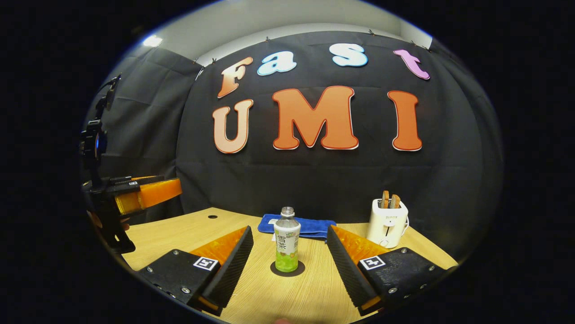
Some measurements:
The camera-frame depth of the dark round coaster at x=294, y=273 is 25.0 centimetres.
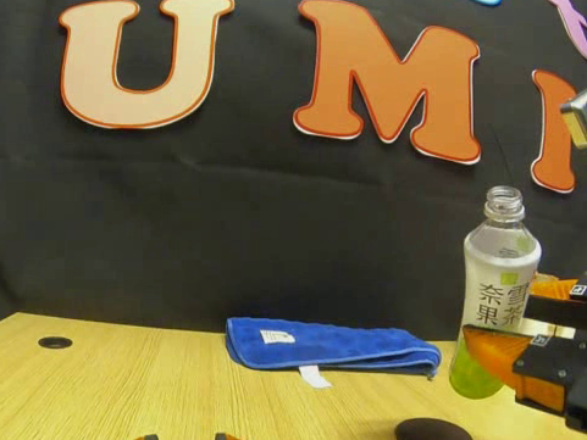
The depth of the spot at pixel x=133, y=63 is 61.0 centimetres.
